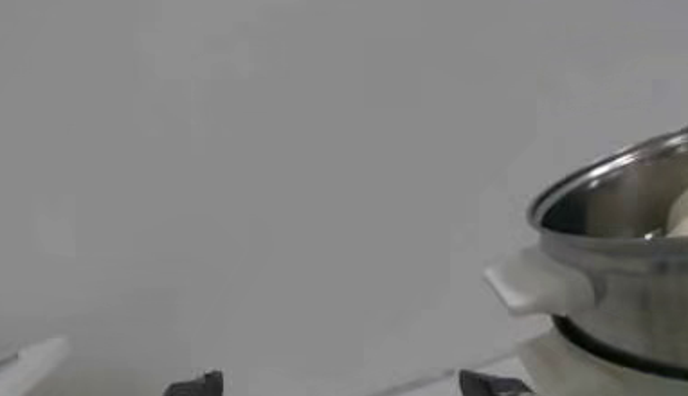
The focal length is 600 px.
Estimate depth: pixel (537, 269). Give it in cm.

36.1 centimeters

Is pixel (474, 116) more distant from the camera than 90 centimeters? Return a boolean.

false

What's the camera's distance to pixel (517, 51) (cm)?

66.4 centimeters

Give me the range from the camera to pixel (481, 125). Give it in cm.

67.1 centimeters

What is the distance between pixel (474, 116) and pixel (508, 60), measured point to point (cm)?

6.8 centimeters

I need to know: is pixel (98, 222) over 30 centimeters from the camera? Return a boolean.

true

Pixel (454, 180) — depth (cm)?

67.8 centimeters

